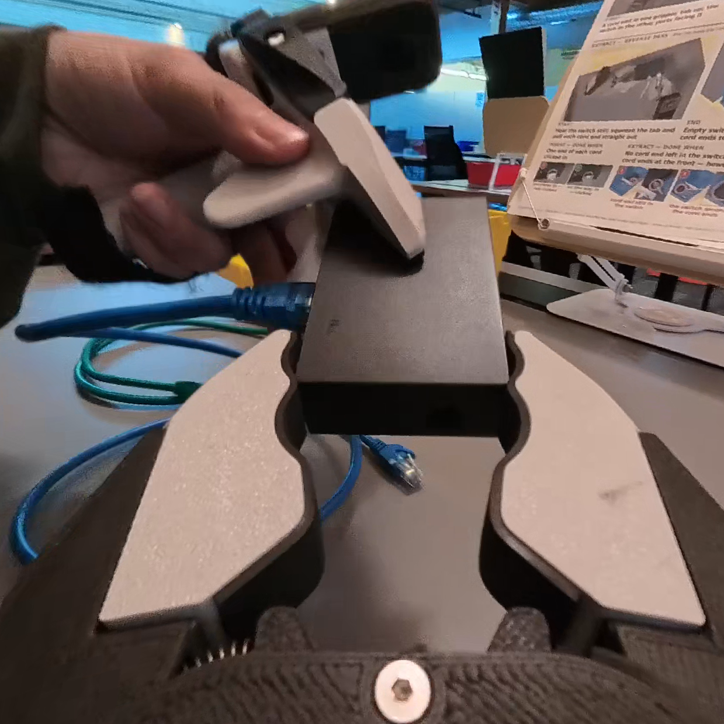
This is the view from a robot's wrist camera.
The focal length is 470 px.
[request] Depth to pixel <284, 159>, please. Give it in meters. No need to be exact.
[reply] 0.15 m
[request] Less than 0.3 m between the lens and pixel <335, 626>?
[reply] yes
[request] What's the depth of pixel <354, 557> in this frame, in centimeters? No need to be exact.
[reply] 22 cm
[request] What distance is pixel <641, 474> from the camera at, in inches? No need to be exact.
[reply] 3 in
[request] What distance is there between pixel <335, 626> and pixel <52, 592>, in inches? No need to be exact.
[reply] 6 in
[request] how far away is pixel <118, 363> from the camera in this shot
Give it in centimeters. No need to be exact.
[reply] 41 cm
